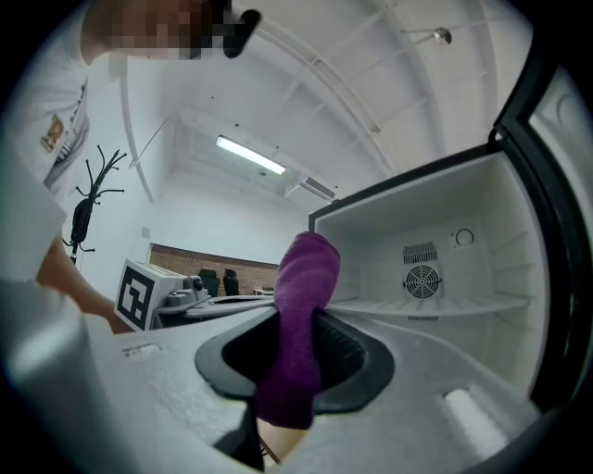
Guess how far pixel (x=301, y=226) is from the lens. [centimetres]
roughly 447.8cm
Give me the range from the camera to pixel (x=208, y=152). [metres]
roughly 2.324m
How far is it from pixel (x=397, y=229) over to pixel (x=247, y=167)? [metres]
roughly 3.199m
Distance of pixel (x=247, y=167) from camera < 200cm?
no
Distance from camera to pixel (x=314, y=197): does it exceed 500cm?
no
